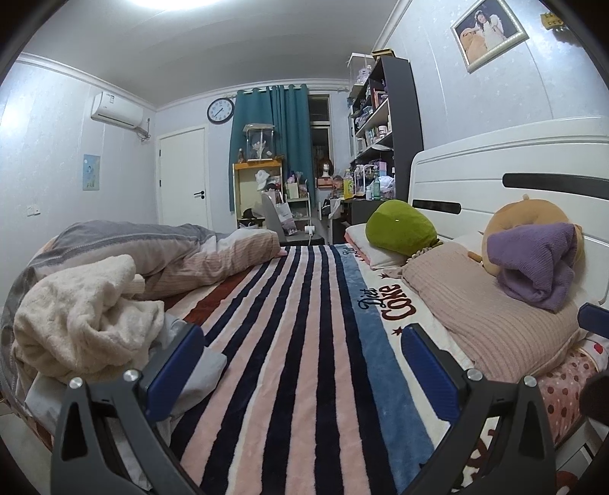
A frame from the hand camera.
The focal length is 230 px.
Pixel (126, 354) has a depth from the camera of 0.20 m.
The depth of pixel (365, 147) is 2.38 m.
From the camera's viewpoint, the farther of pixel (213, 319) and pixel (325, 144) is pixel (325, 144).
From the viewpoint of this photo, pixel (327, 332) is 0.52 m away.
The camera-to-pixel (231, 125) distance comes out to 2.95 m.
